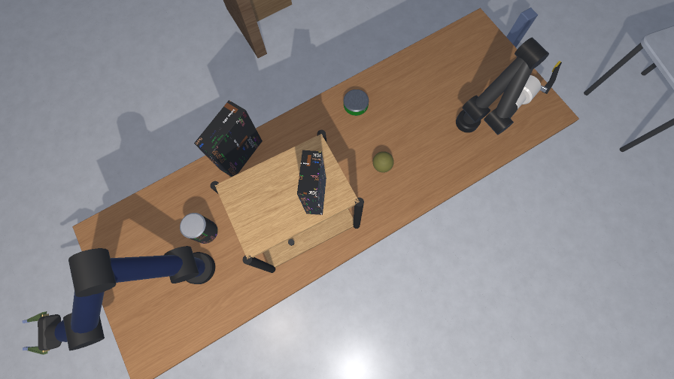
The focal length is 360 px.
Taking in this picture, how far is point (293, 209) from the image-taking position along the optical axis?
855 millimetres

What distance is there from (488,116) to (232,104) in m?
0.745

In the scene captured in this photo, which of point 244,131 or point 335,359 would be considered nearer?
point 244,131

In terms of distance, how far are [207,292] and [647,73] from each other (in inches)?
103.54

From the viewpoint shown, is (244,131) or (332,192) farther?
(244,131)

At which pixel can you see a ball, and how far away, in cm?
(383,162), 111.6 cm

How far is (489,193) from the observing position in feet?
6.457

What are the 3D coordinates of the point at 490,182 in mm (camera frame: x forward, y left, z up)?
(1986, -836, 39)

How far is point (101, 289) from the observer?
29.76 inches

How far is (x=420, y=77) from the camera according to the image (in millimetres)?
1272

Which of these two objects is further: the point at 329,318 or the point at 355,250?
the point at 329,318

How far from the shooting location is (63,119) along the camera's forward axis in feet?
7.113

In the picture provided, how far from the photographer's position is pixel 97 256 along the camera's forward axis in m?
0.741

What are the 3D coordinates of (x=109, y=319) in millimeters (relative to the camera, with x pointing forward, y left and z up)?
(1065, 666, -382)

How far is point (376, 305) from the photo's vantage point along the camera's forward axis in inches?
71.53

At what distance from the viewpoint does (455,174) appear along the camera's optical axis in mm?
1165

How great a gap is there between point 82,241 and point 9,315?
122.6 cm

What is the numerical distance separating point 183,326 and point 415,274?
3.828ft

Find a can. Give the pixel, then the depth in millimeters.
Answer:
(356, 102), 1210 millimeters

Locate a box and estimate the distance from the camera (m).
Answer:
(312, 182), 0.695 m
